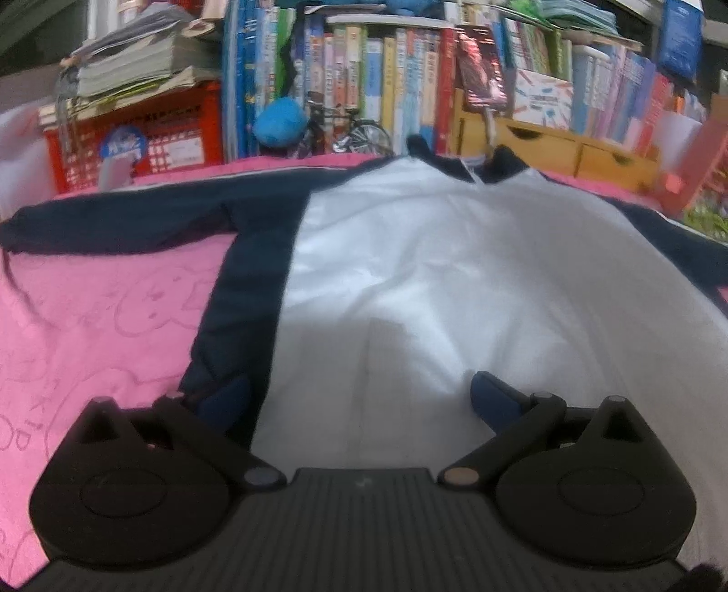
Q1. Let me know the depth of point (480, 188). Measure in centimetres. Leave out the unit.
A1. 35.3

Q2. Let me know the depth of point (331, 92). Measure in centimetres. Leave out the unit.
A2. 45.3

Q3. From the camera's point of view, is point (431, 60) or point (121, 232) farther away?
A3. point (431, 60)

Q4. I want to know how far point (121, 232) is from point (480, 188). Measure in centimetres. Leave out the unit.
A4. 37.5

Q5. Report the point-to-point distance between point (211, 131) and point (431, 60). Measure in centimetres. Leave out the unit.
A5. 35.3

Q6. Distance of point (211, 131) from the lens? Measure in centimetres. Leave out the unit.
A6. 42.1

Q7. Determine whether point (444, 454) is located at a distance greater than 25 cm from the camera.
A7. no

